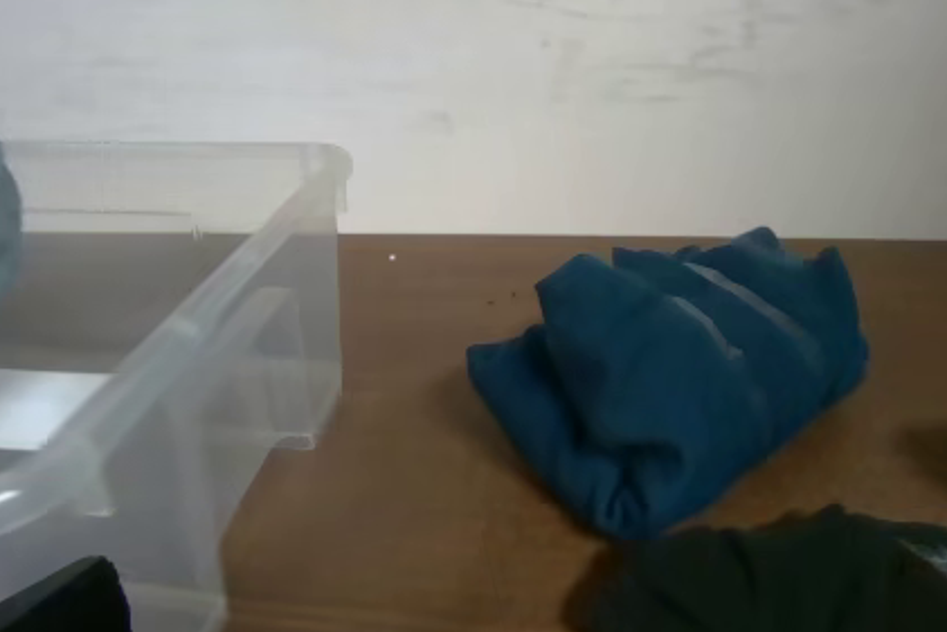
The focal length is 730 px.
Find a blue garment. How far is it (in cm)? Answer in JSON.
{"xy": [696, 345], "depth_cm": 30.6}
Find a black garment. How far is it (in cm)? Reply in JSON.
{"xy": [727, 601], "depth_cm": 25.5}
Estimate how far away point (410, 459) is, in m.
0.373
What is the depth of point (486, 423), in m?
0.397
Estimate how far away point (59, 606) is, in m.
0.079
